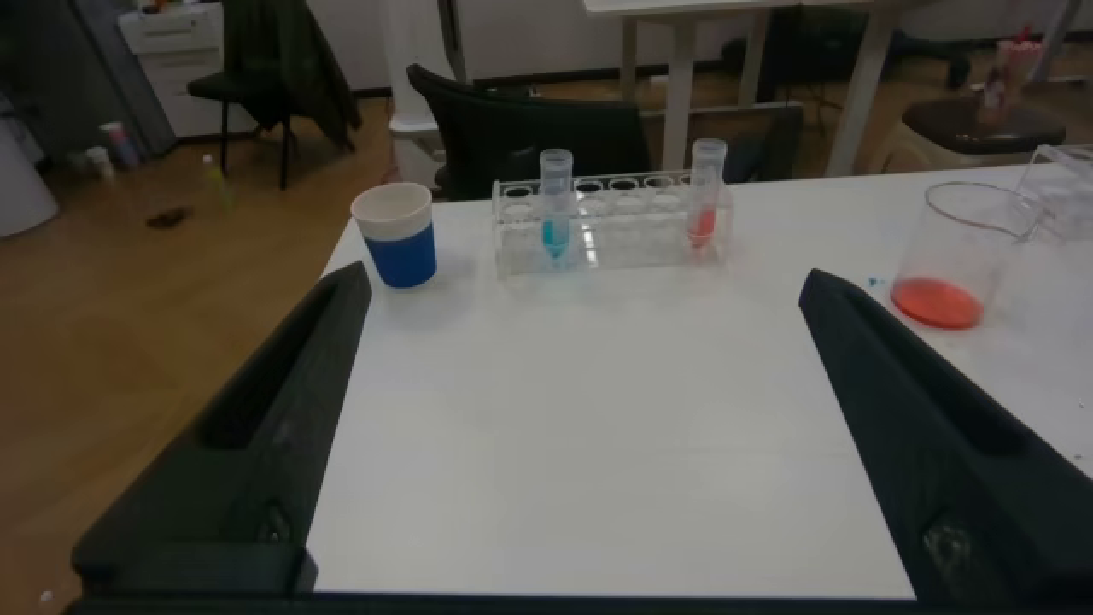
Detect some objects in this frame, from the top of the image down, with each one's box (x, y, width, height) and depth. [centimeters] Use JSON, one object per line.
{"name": "dark jacket", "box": [224, 0, 138, 145], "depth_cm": 224.4}
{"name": "white desk", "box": [584, 0, 352, 176], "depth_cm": 178.0}
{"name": "white drawer cabinet", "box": [118, 3, 138, 135], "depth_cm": 257.8}
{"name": "black chair", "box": [721, 7, 249, 95], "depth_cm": 288.1}
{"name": "black office chair", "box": [406, 65, 246, 135], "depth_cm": 89.0}
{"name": "black chair", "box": [188, 72, 107, 119], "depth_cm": 219.5}
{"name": "black chair", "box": [902, 97, 164, 58], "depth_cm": 136.5}
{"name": "stool", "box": [869, 99, 197, 75], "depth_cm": 134.4}
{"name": "black chair", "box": [722, 104, 82, 80], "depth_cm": 83.5}
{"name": "clear plastic test tube", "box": [687, 138, 41, 110], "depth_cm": 50.7}
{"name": "clear plastic test tube", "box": [540, 149, 34, 112], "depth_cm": 51.1}
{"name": "white desk", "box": [307, 167, 786, 431], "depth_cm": 41.4}
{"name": "clear test tube rack", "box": [492, 171, 241, 107], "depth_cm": 57.9}
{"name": "blue and white paper cup", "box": [350, 183, 87, 106], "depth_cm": 49.9}
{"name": "glass beaker", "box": [891, 183, 146, 147], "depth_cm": 41.9}

